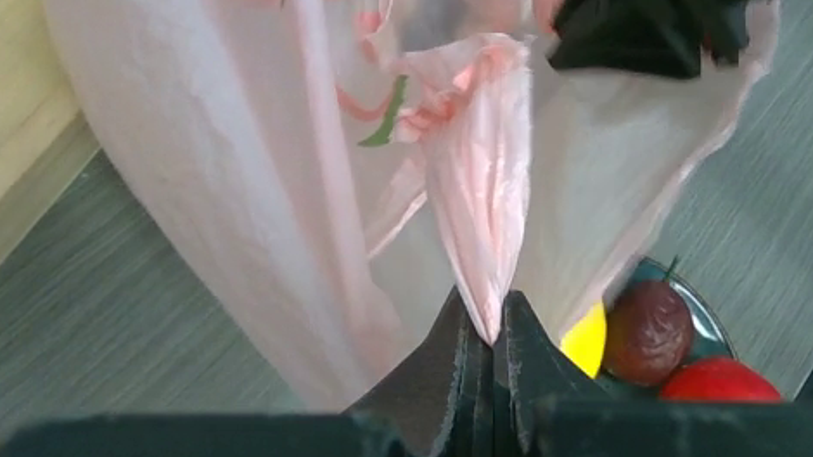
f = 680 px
> Edge to edge, how wide is the red fruit seen at (651,333)?
6.4 centimetres
